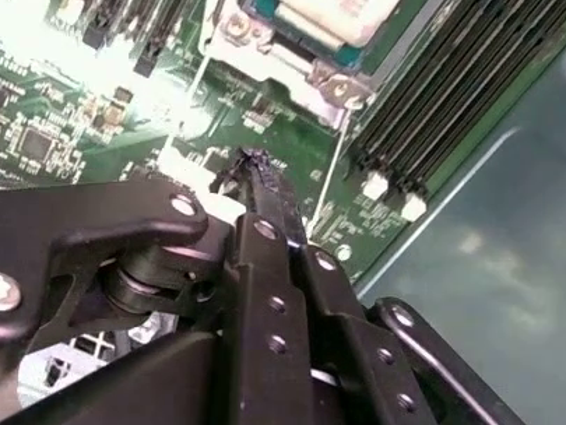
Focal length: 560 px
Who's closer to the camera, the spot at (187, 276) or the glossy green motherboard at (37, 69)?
spot at (187, 276)
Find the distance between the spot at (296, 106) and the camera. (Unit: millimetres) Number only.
234
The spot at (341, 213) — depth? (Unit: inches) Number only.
10.3
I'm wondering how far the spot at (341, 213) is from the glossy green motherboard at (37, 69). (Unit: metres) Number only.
0.146
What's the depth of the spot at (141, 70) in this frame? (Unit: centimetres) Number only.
20.2
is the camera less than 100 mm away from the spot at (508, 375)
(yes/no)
No
